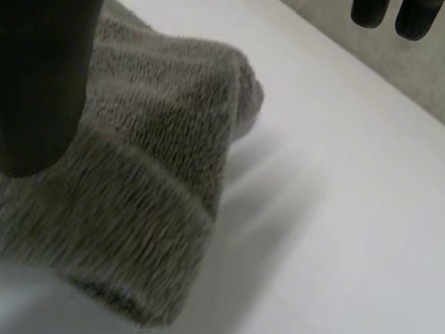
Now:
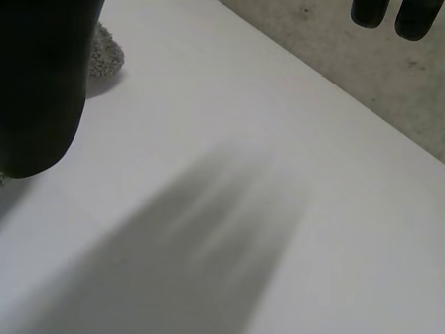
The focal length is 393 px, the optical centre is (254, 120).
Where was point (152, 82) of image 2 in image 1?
[280, 118]
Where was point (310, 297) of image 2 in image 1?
out of view
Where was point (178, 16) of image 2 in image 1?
[284, 43]
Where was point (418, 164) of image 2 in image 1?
out of view
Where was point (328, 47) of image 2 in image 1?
[429, 77]
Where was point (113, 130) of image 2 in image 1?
[259, 176]
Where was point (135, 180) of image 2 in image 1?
[289, 235]
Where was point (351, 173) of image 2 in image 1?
out of view
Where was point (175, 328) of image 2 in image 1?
out of view
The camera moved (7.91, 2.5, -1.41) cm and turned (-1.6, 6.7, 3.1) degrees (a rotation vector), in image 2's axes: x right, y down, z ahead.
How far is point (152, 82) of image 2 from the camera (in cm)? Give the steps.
Same point in image 1: (280, 118)
Lens distortion: small
With the camera's turn undone = (280, 118) rotated by (1.6, -6.7, -3.1) degrees = (234, 107)
Shift in x = 234 - 152 = 82 px
Pixels from centre = 234 - 254 = -20 px
Depth = (focal length * move right - pixels from centre * move ahead) / shift = (393 * 7.91 - (-20) * (-1.41)) / 82 = (3108.63 - 28.2) / 82 = 3080.43 / 82 = 37.6 cm
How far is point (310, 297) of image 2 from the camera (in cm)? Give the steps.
Same point in image 1: out of view, so can't triangulate
Estimated depth ~ 27.6 cm
